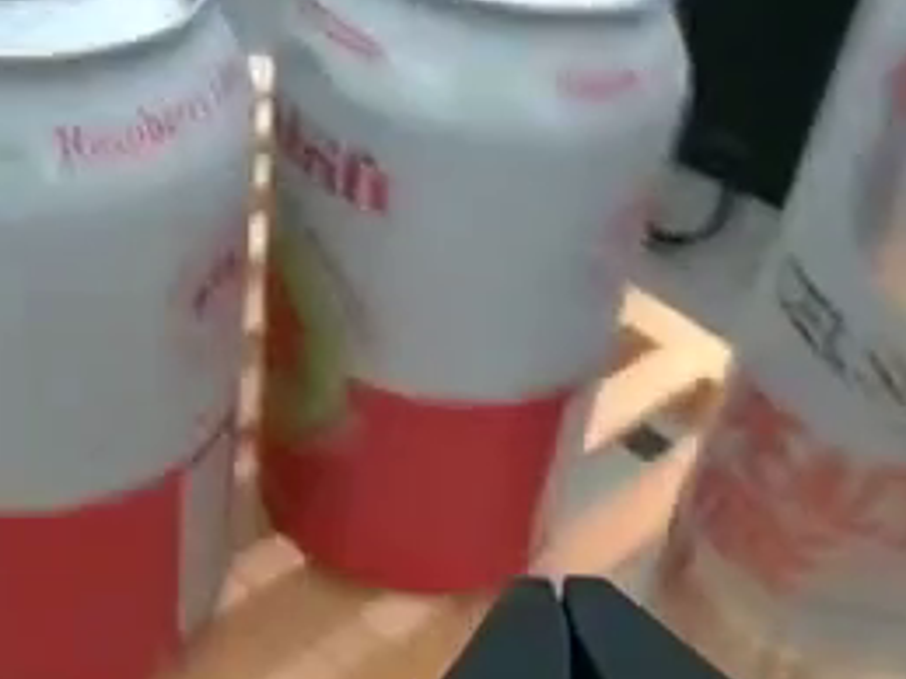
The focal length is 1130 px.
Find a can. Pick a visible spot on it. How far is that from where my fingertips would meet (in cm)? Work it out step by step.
Where the fingertips would meet: at (571, 618), depth ≈ 10.9 cm
Can: at (484, 68), depth ≈ 15.7 cm
Forward = object depth - fingertip depth = 15.7 - 10.9 = 4.8 cm
Right of the fingertips ≈ -0.7 cm
Down from the fingertips ≈ -6.8 cm
Distance = √(forward² + right² + down²) = √(4.8² + (-0.7)² + (-6.8)²) = 8.4 cm
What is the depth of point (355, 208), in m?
0.173
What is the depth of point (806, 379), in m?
0.153
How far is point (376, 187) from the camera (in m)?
0.169
